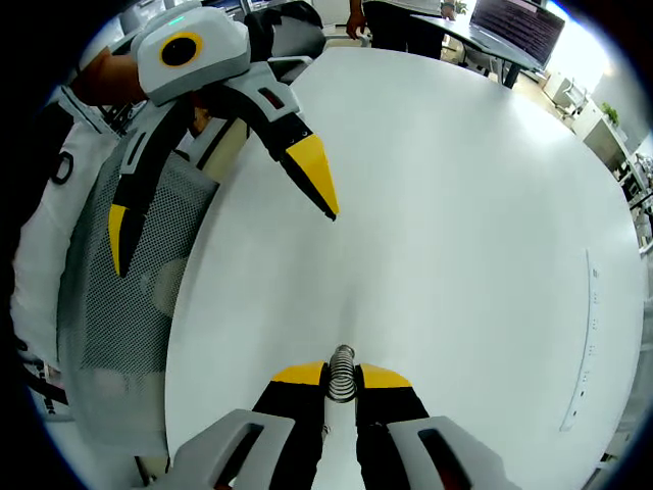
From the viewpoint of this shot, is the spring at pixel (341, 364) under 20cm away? yes
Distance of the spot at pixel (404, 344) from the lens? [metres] 0.174m
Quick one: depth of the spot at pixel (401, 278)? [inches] 7.5in
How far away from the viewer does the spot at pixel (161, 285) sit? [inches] 8.3in
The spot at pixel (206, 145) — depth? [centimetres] 110.4cm
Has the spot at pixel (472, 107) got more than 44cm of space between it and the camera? no
